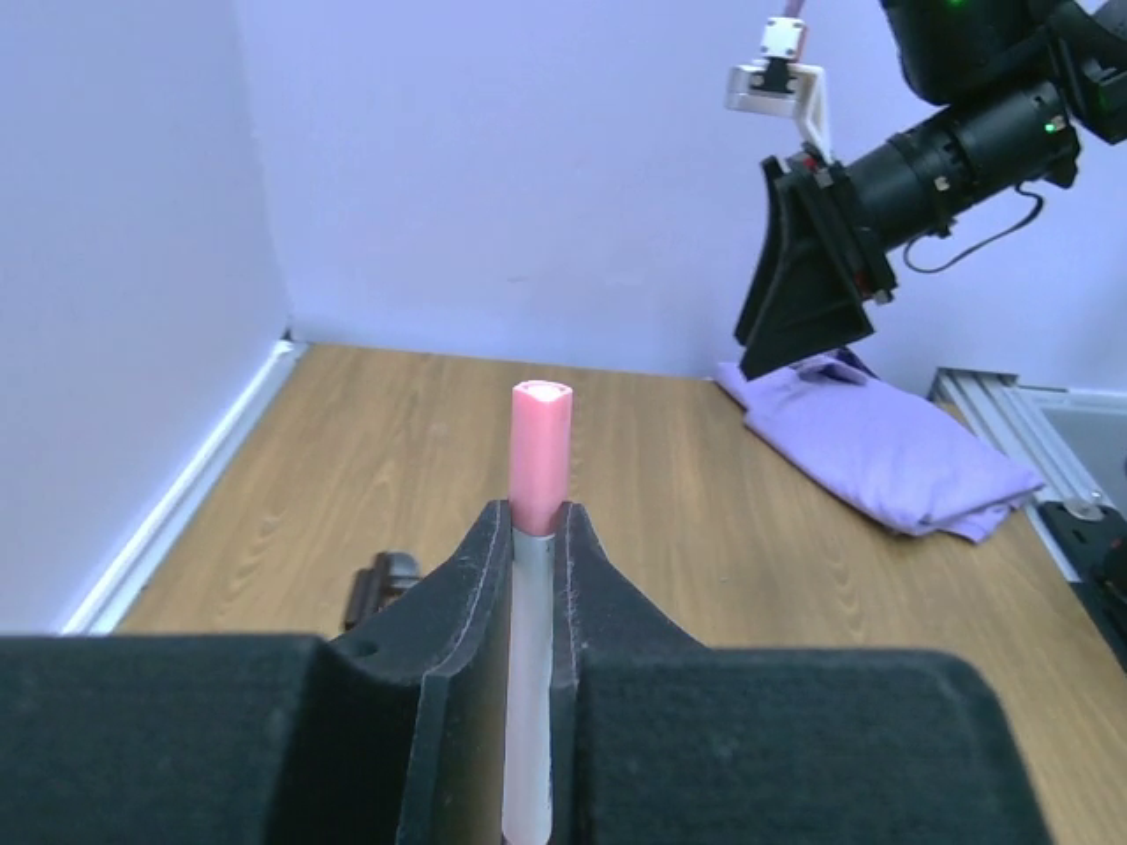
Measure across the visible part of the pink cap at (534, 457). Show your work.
Real size ≈ 1.2 cm
Edges: (512, 457), (570, 459)
Size in pixels = √((570 − 512)² + (459 − 457)²) = 58 px
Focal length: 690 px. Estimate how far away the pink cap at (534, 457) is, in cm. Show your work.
Depth = focal length × real size ÷ size in pixels = 690 × 1.2 ÷ 58 = 14.3 cm
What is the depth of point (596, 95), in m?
0.634
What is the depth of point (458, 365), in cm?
74.0
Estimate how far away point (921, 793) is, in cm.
2.9
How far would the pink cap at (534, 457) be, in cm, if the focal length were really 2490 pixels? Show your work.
Depth = focal length × real size ÷ size in pixels = 2490 × 1.2 ÷ 58 = 51.5 cm
